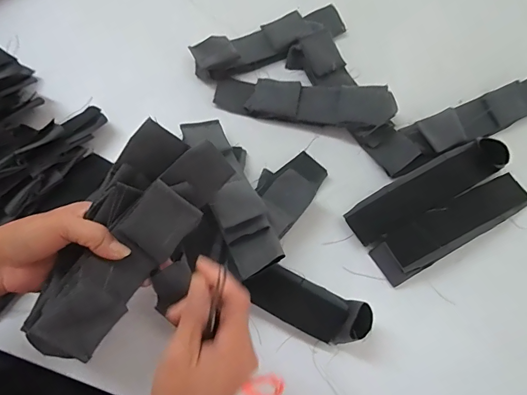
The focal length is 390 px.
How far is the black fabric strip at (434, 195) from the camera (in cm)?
42.4
